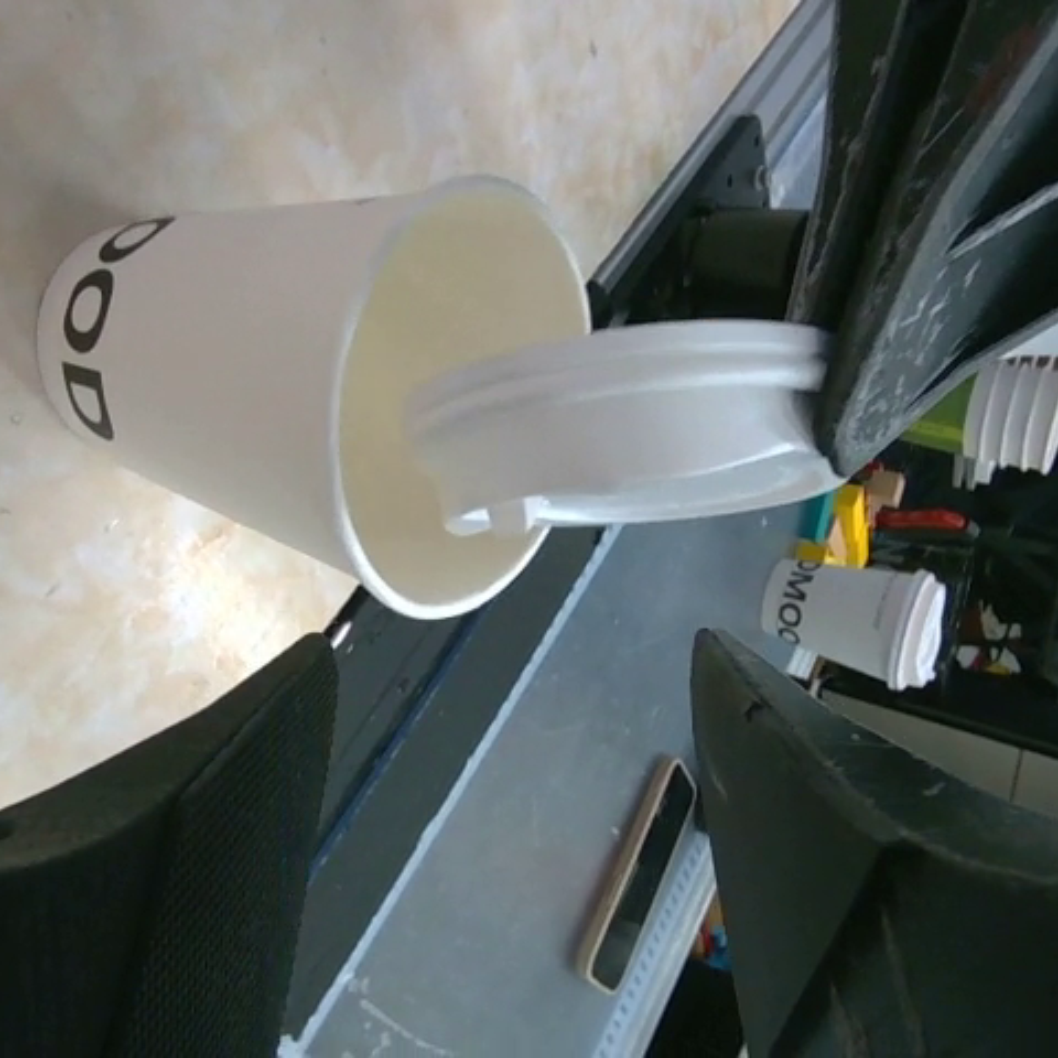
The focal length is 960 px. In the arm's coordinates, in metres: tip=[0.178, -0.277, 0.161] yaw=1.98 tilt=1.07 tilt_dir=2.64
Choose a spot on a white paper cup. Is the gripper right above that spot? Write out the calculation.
White paper cup: at (247, 329)
Going straight down, the gripper lands at: (6, 504)
Error right in the image ≈ 0.005 m
Error up in the image ≈ 0.046 m
Image right, in the arm's axes = (cos(yaw), sin(yaw)) = (cos(1.98), sin(1.98)) = (-0.398, 0.917)
Image up, in the arm's axes = (-sin(yaw), cos(yaw)) = (-0.917, -0.398)
Move = error right * image right + error up * image up = 0.005 * (-0.398, 0.917) + 0.046 * (-0.917, -0.398) = (-0.044, -0.014) m
Target = tip + move = (0.178, -0.277) + (-0.044, -0.014) = (0.134, -0.291) m
Length of the move = sqrt((-0.044)^2 + (-0.014)^2) = 0.046 m
Lined up (within 0.02 m)? 0.046 >= 0.02, so no
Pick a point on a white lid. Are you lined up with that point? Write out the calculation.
White lid: at (631, 424)
Going straight down, the gripper lands at: (6, 504)
Error right in the image ≈ 0.016 m
Error up in the image ≈ 0.035 m
Image right, in the arm's axes = (cos(yaw), sin(yaw)) = (cos(1.98), sin(1.98)) = (-0.398, 0.917)
Image up, in the arm's axes = (-sin(yaw), cos(yaw)) = (-0.917, -0.398)
Move = error right * image right + error up * image up = 0.016 * (-0.398, 0.917) + 0.035 * (-0.917, -0.398) = (-0.038, 0.001) m
Target = tip + move = (0.178, -0.277) + (-0.038, 0.001) = (0.140, -0.276) m
Length of the move = sqrt((-0.038)^2 + 0.001^2) = 0.038 m
Lined up (within 0.02 m)? 0.038 >= 0.02, so no
